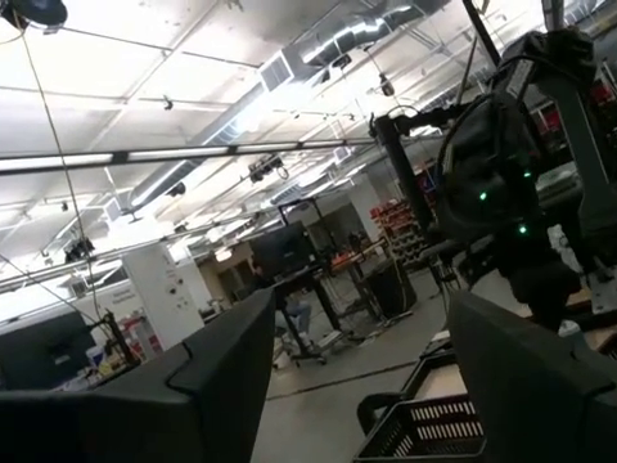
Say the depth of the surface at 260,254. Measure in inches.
173.2in.
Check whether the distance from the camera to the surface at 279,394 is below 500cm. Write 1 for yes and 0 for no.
1
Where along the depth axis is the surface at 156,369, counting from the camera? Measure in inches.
The camera is 2.5in from the surface at 156,369.
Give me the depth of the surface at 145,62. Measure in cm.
347.7cm or so.
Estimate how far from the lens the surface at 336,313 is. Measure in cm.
The surface at 336,313 sits about 487.0cm away.
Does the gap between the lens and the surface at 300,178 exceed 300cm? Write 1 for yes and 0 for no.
1
